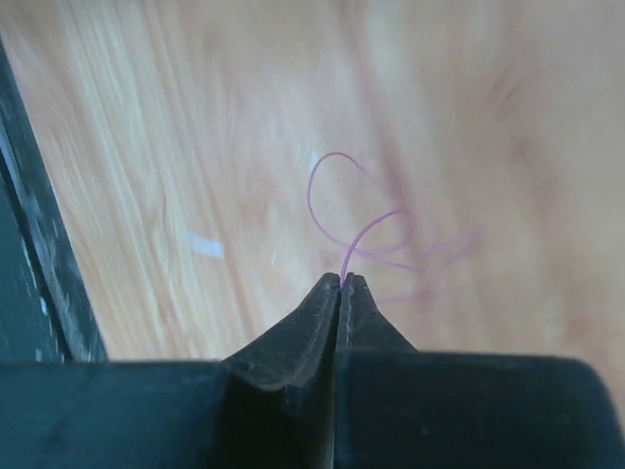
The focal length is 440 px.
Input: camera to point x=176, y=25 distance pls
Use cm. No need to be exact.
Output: 33
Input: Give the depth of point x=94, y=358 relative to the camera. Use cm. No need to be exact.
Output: 38
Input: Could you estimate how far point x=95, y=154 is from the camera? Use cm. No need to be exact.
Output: 36
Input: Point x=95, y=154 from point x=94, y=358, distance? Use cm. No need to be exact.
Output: 17
